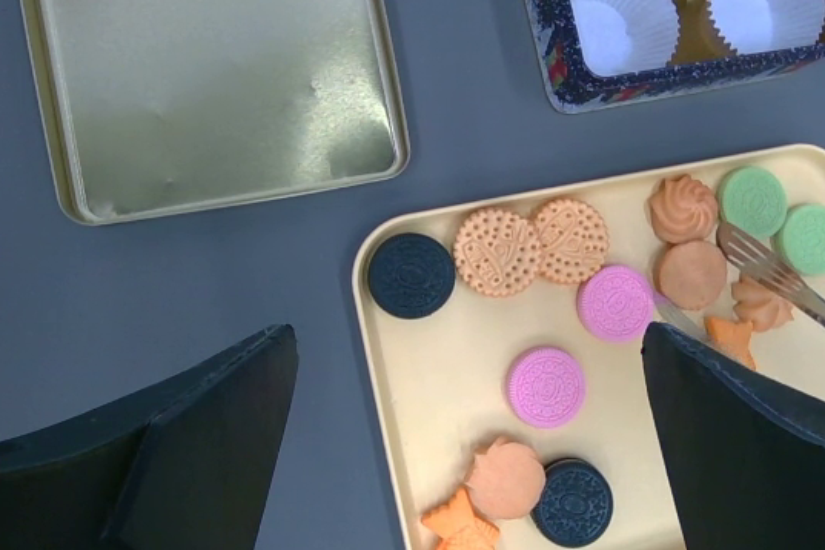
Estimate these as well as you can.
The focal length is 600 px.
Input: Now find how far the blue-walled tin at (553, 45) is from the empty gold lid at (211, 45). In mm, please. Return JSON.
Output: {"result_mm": 183}
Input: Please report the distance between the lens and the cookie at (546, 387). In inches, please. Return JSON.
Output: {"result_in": 13.0}
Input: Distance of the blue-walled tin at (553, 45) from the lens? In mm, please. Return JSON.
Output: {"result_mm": 322}
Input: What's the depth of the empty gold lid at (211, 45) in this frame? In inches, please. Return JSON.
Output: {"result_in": 12.5}
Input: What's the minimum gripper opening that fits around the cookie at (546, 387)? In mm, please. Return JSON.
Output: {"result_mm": 46}
